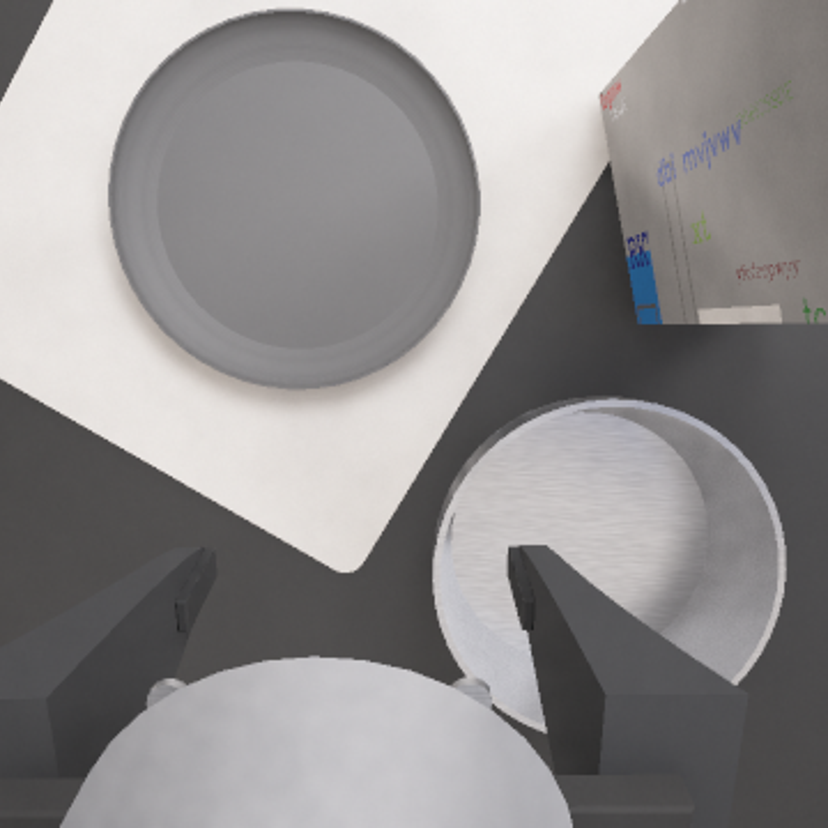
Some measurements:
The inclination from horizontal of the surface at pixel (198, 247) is 0 degrees.
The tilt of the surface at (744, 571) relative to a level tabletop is 82 degrees.
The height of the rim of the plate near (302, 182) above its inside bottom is 0.4 inches.
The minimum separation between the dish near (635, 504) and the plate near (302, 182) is 2.0 inches.
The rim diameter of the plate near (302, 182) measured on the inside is 6.1 inches.
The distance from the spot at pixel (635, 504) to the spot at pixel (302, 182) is 8.1 inches.
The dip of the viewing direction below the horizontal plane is 83 degrees.
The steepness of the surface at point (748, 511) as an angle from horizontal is 85 degrees.
